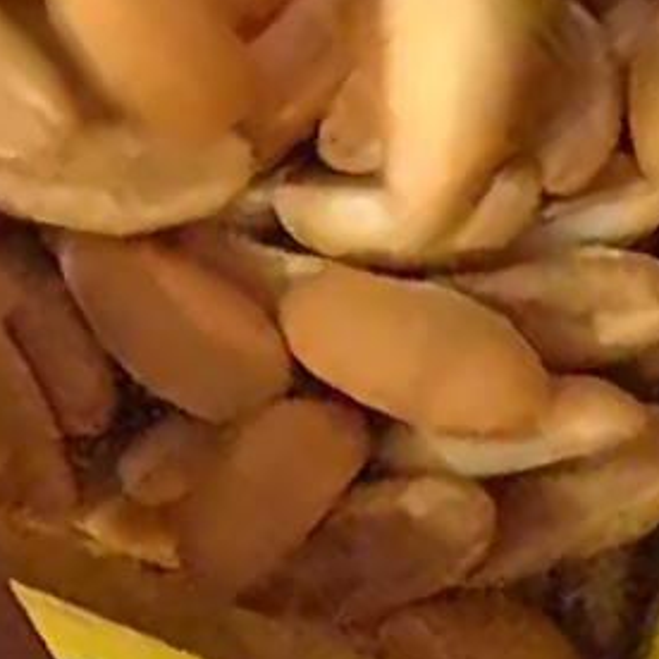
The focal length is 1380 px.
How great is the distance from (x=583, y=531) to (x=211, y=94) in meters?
0.180

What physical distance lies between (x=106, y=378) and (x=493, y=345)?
0.130 meters

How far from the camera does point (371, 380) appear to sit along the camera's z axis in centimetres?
43.1

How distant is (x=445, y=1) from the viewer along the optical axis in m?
0.376

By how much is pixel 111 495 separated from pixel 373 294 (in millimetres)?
107

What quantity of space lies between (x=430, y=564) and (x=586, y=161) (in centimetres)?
15.5

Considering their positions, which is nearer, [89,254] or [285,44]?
[89,254]

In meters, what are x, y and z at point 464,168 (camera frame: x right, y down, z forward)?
(0.038, -0.046, 0.390)

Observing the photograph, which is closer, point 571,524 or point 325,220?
point 571,524

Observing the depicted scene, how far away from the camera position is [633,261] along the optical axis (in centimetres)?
46.1

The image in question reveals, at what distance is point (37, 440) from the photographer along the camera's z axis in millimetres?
445

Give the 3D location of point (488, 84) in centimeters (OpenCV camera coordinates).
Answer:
(4.4, -6.8, 38.2)

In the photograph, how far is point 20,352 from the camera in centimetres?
44.9

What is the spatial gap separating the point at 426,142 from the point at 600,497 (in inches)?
5.20

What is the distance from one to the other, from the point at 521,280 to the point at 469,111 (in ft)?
0.331

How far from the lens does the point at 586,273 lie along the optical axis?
0.464 metres

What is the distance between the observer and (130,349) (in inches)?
17.89

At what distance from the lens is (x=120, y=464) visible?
18.06 inches

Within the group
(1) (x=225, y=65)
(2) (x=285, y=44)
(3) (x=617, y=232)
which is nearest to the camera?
(1) (x=225, y=65)

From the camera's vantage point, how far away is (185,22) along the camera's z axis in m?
0.416

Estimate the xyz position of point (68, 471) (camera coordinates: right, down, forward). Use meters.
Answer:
(-0.083, 0.046, 0.446)

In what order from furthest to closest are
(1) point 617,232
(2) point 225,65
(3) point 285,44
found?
(3) point 285,44
(1) point 617,232
(2) point 225,65

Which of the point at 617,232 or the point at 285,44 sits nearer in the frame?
the point at 617,232
